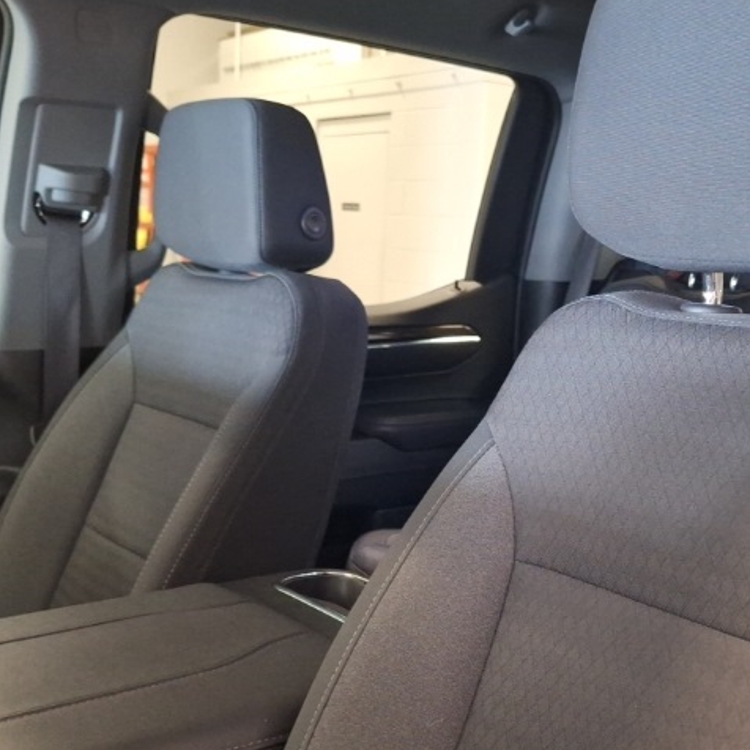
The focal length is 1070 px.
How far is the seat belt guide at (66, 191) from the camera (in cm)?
143.0
